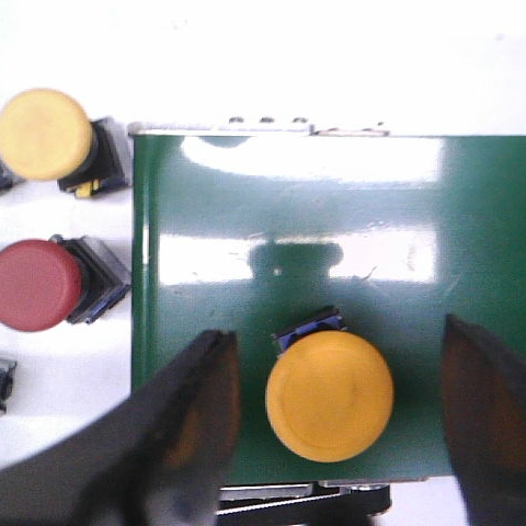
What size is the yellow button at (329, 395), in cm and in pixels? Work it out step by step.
Actual span ≈ 4.3 cm
Opposite edges: (329, 331), (329, 461)
Span in pixels = 461 - 331 = 130 px
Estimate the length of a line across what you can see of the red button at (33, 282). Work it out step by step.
Actual span ≈ 3.7 cm
Opposite edges: (33, 240), (33, 330)
Span in pixels = 330 - 240 = 90 px
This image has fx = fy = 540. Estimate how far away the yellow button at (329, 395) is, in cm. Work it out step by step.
Depth = focal length · actual span / span in pixels = 540 · 4.3 / 130 = 17.9 cm
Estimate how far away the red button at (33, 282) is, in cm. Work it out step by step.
Depth = focal length · actual span / span in pixels = 540 · 3.7 / 90 = 22.2 cm
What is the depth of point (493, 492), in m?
0.094
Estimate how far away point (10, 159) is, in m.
0.221
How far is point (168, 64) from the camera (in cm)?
29.9
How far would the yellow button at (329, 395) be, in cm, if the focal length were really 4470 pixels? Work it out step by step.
Depth = focal length · actual span / span in pixels = 4470 · 4.3 / 130 = 147.9 cm
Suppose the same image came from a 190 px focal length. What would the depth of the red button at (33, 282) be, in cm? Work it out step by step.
Depth = focal length · actual span / span in pixels = 190 · 3.7 / 90 = 7.8 cm
